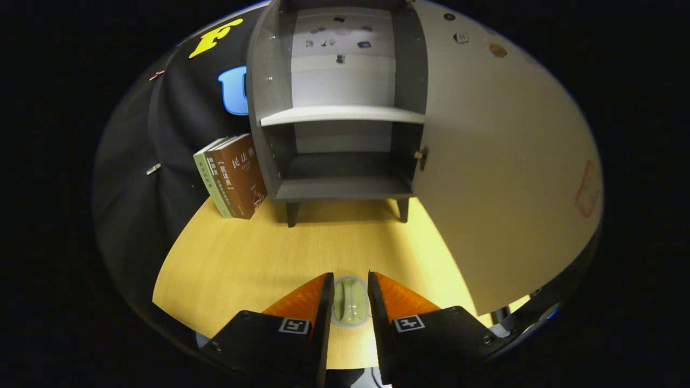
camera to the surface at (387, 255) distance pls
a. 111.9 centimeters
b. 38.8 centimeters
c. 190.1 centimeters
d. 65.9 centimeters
b. 38.8 centimeters
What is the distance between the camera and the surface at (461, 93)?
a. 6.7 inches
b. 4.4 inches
a. 6.7 inches
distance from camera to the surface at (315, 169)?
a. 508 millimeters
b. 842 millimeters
a. 508 millimeters
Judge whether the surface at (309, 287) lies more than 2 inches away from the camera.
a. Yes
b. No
a. Yes
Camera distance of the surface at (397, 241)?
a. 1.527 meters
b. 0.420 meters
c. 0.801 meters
b. 0.420 meters
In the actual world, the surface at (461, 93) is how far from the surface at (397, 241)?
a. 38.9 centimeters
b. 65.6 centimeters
a. 38.9 centimeters
